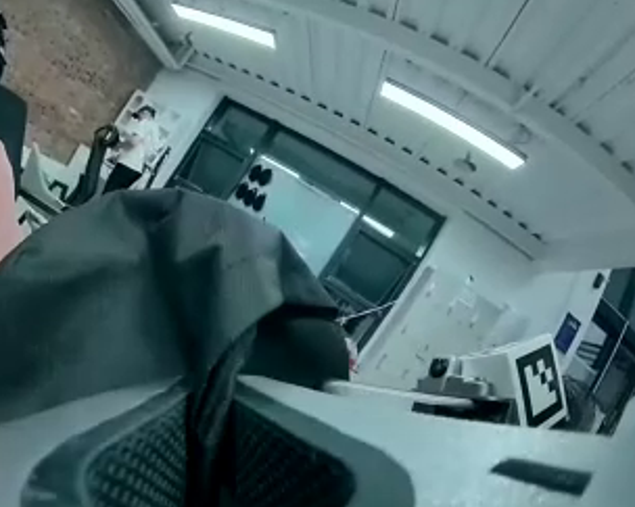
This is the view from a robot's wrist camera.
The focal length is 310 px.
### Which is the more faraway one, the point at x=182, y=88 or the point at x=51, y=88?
point at x=182, y=88

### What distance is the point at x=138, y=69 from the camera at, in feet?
12.3

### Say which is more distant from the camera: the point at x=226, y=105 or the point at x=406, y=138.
point at x=226, y=105

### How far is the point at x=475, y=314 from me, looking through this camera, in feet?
11.9

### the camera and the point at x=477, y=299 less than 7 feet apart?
no

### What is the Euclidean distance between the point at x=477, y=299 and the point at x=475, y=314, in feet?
0.5

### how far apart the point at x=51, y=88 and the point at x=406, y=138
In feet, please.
14.6

